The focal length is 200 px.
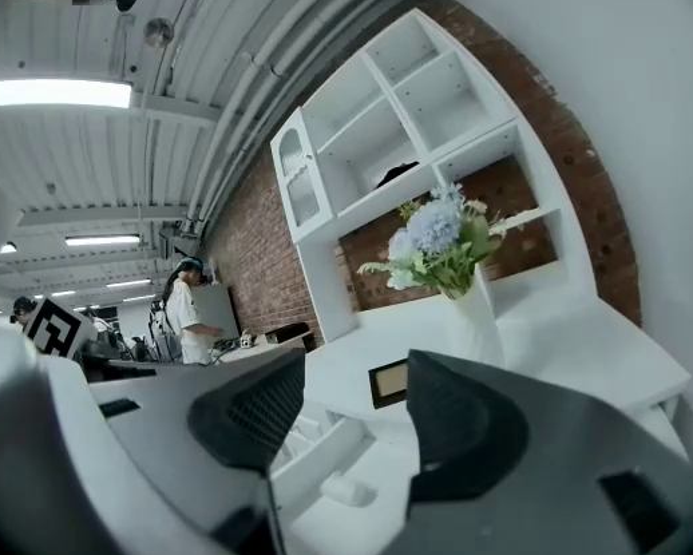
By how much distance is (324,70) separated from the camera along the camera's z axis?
0.972 metres

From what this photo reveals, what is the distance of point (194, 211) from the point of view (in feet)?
7.339

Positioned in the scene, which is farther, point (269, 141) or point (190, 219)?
point (190, 219)

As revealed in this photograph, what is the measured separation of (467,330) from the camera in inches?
9.22

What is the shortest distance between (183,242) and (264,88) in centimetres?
311.5

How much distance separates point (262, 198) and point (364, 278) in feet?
4.073

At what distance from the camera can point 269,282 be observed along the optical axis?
1.768 meters

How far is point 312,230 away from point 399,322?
0.548 m

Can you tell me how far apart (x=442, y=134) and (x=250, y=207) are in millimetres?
1798

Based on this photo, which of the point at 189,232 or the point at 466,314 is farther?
the point at 189,232

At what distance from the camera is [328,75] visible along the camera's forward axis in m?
0.963

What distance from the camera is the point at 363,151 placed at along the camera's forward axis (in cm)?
82.4

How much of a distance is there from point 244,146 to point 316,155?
1254 mm

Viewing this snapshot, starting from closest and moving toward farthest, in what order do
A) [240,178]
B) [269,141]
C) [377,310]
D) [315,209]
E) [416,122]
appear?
[416,122] → [315,209] → [377,310] → [269,141] → [240,178]

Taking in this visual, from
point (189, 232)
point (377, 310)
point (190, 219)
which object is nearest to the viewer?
point (377, 310)

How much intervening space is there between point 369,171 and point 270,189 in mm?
1036

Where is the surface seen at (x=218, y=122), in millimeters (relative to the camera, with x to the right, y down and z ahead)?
(-1023, -1183, 1155)

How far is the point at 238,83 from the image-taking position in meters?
0.896

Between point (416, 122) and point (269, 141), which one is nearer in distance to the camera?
point (416, 122)

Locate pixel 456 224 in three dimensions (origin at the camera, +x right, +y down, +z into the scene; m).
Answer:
(0.120, -0.056, 0.196)

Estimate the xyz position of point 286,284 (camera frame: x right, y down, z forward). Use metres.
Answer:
(-0.472, 0.058, 1.576)

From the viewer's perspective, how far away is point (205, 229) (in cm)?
302.4

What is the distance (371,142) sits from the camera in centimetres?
76.5
